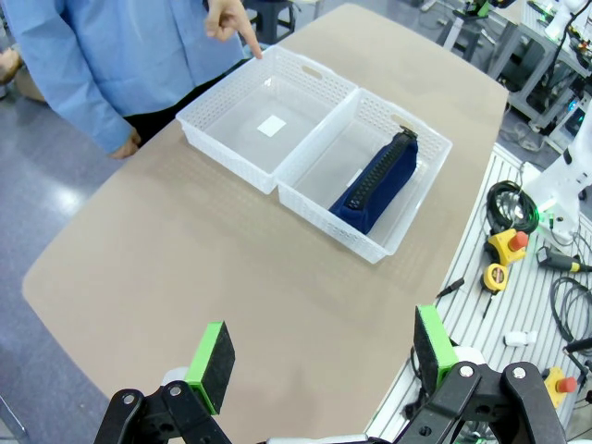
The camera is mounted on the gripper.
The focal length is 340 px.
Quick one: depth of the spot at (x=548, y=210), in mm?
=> 741 mm
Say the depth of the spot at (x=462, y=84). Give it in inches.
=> 31.7 in
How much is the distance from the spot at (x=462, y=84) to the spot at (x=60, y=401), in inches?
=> 75.5 in
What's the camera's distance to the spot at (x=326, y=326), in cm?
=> 48.9 cm
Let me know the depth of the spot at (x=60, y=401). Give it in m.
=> 1.063 m
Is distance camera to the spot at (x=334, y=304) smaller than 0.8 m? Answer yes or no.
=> yes
